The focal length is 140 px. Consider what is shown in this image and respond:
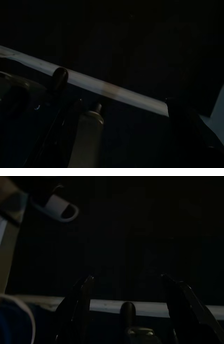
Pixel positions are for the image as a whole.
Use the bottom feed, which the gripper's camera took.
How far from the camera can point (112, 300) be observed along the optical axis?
0.67 metres

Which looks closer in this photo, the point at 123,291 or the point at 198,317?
the point at 198,317

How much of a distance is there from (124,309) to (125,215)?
49.1cm

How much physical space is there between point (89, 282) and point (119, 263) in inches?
24.00

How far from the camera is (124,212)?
79.6 cm

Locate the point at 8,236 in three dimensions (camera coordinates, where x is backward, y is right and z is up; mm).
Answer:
(-725, -538, 121)

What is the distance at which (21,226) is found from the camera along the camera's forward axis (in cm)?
77.9

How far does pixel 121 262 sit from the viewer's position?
27.73 inches

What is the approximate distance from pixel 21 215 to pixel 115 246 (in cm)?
56.9

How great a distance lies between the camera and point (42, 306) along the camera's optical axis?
0.68m

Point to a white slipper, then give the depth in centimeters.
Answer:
[61, 207], 74.0 centimeters

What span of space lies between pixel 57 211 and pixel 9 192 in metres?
0.37

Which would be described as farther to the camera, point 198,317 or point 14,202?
point 14,202

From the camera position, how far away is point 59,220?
2.495 feet

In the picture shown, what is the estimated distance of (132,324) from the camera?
57.2 cm

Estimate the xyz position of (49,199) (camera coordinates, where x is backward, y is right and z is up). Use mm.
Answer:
(-721, -328, 306)

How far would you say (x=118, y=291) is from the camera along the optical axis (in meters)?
0.67
